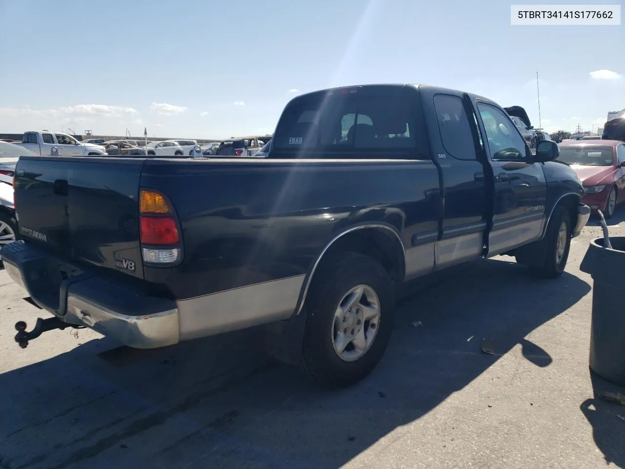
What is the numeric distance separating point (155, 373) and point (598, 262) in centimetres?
318

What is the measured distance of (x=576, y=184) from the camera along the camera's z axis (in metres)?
5.85

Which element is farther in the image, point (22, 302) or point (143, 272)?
point (22, 302)

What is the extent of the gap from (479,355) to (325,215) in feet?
6.23

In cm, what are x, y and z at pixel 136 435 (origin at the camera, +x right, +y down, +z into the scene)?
(-100, 114, 278)

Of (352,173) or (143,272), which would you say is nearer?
(143,272)

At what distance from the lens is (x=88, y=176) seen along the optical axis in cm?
265

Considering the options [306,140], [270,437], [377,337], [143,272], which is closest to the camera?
[143,272]

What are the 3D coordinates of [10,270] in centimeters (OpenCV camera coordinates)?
(-203, 24, 326)

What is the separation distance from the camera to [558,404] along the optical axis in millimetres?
3105

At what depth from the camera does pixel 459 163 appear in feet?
13.1

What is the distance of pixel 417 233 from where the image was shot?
3535 mm

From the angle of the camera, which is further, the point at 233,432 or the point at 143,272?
the point at 233,432

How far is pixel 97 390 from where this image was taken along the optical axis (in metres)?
3.29

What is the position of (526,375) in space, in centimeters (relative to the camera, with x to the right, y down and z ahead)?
(153, 101, 349)

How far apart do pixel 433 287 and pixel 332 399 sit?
2.79 m

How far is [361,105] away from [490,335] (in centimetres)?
229

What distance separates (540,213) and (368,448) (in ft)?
11.9

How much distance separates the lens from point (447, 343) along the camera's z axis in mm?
4062

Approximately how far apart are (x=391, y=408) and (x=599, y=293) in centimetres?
161

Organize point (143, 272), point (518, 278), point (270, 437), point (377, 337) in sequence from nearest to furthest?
point (143, 272) → point (270, 437) → point (377, 337) → point (518, 278)

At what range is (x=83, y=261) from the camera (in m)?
2.83

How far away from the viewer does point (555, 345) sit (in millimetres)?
4020
